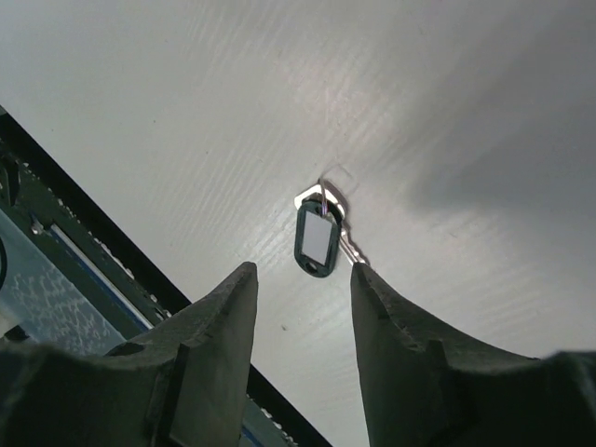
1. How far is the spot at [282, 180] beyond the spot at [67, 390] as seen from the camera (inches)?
The spot at [282, 180] is farther by 6.0 inches.
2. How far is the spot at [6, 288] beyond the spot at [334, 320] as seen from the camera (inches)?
The spot at [6, 288] is farther by 15.1 inches.
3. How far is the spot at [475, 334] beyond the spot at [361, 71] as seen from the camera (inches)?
The spot at [475, 334] is farther by 1.3 inches.
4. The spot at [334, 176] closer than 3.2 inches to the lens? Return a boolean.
False
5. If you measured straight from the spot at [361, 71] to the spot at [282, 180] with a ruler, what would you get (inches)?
Around 2.6 inches.
